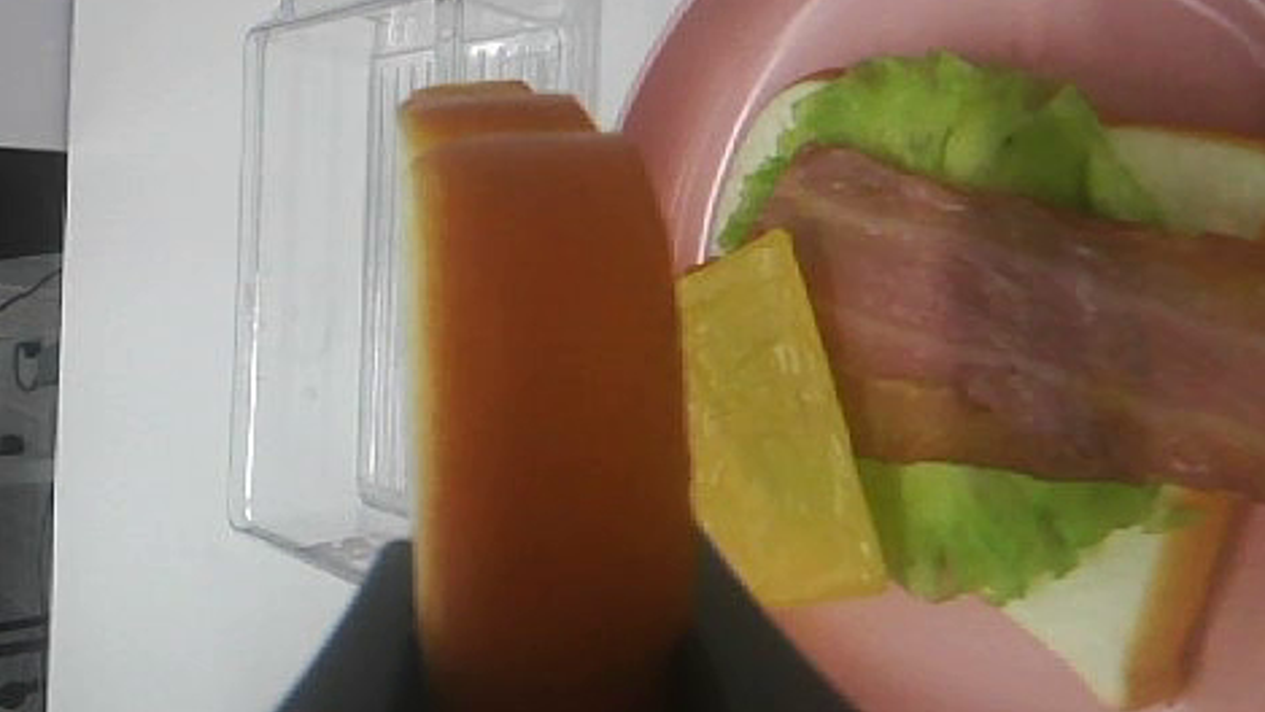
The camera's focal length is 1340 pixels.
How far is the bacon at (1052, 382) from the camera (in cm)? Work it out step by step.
Real span ≈ 4.8 cm
Edges: (1032, 473), (1089, 220)
Apparent span = √((1089 − 1032)² + (473 − 220)²) = 259 px
Distance = focal length × real span / apparent span = 1340 × 4.8 / 259 = 24.8 cm
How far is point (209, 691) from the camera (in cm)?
62.1
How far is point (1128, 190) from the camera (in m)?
0.243
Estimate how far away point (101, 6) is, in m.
0.760
